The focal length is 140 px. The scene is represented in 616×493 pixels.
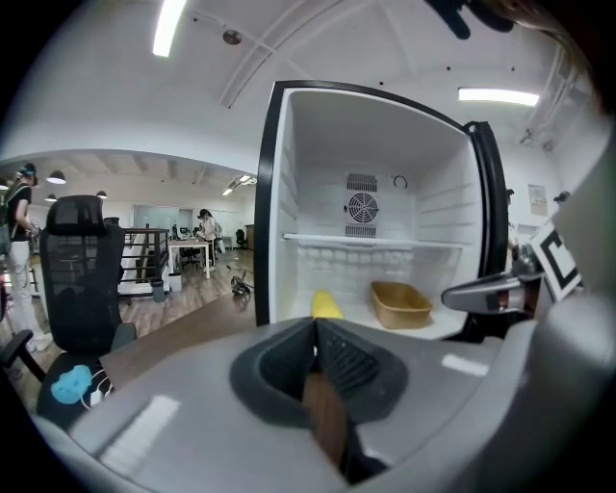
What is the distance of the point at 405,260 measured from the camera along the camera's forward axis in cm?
39.1

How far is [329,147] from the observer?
1.028ft

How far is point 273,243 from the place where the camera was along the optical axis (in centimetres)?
17.8

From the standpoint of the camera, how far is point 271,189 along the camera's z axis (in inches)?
6.80

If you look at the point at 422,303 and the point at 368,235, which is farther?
the point at 368,235

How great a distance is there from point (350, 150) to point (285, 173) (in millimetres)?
234

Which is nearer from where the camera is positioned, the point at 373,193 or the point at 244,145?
the point at 373,193

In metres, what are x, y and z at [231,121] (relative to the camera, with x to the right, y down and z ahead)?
(-1.424, -2.244, 1.941)

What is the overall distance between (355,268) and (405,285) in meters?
0.150

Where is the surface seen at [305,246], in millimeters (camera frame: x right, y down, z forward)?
(-13, 3, 387)

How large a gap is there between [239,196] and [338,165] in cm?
529.0

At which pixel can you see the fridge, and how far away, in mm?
(288, 173), 214 mm

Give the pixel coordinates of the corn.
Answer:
(327, 306)

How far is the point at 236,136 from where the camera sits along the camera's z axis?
209.1cm

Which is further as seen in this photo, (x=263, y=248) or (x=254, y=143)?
(x=254, y=143)

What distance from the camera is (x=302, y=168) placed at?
36.5 centimetres

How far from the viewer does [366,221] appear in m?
0.382

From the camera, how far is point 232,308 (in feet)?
1.269

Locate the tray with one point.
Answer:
[398,302]
